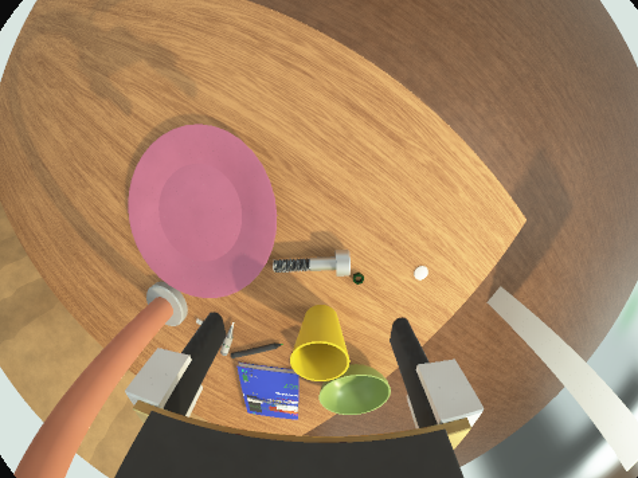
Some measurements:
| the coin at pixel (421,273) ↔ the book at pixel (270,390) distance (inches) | 15.1 |
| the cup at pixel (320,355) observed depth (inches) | 13.6 |
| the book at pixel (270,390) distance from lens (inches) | 17.2 |
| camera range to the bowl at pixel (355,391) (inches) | 17.0 |
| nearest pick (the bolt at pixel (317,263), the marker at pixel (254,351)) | bolt |
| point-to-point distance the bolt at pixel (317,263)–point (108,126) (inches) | 18.5 |
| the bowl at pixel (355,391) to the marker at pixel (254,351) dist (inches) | 8.9 |
